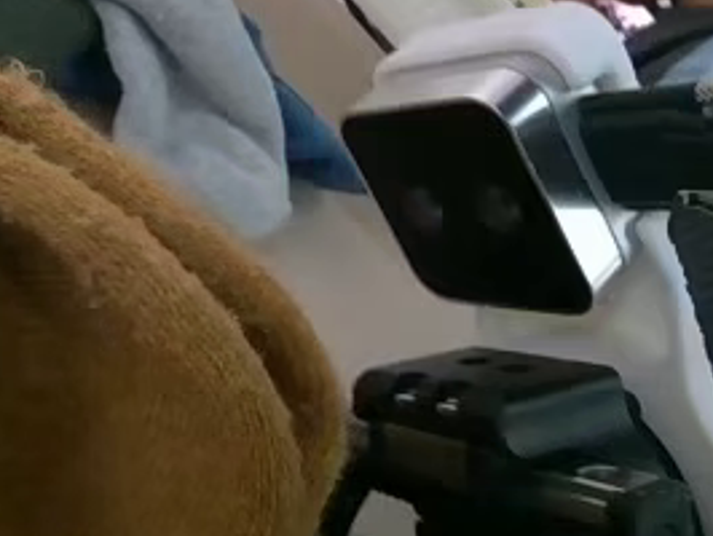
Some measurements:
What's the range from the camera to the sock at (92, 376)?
3.8 inches
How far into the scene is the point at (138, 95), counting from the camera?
11.7 inches
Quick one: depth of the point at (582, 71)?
6.7 inches
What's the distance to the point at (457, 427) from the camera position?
6.6 inches
